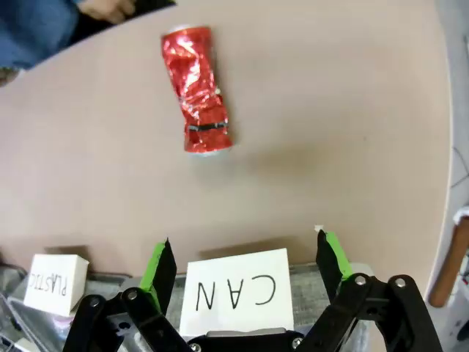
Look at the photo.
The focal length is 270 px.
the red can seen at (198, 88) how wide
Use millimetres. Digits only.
39

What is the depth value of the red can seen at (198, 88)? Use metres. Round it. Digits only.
0.23

